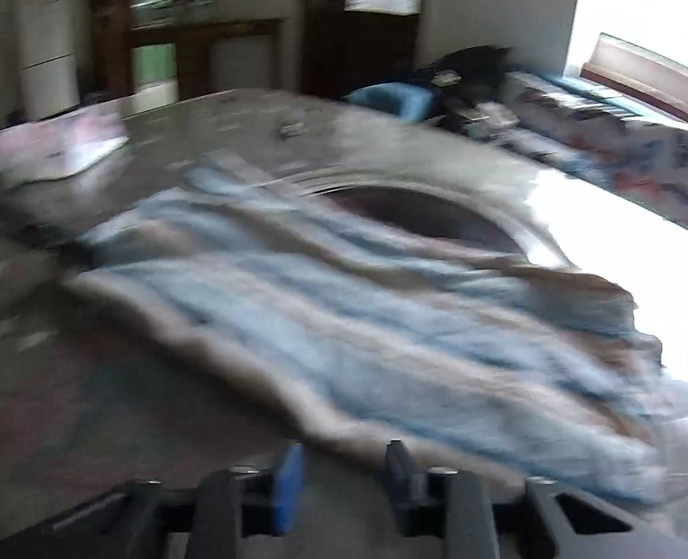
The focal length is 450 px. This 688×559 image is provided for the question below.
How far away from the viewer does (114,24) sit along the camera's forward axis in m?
3.573

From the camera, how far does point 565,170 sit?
1.551 metres

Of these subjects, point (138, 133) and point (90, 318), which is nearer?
point (90, 318)

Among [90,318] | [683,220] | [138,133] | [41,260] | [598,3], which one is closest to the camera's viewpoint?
[90,318]

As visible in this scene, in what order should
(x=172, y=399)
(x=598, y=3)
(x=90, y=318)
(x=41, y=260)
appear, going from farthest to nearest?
(x=598, y=3) > (x=41, y=260) > (x=90, y=318) > (x=172, y=399)

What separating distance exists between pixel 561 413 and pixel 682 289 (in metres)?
0.283

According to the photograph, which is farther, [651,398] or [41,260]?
[41,260]

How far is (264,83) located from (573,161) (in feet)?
6.949

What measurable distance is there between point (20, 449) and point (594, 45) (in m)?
2.888

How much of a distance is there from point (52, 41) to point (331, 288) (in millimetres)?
4714

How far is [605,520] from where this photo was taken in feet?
0.208

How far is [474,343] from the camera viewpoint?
0.230 metres

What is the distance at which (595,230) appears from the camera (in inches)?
16.53

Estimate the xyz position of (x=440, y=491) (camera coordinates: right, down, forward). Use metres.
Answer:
(0.022, 0.047, 0.090)

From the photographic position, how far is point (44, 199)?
403 millimetres

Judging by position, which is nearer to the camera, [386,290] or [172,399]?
[172,399]

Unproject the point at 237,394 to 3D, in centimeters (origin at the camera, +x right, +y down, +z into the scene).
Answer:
(-5.3, 5.6, 21.1)

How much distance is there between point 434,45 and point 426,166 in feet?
6.386

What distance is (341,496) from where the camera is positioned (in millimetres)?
169

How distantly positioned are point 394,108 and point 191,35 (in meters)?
1.664

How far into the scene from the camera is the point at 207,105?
71.4 cm

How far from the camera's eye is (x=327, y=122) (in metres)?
0.628

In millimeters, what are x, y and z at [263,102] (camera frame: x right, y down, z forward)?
(-139, -316, 735)
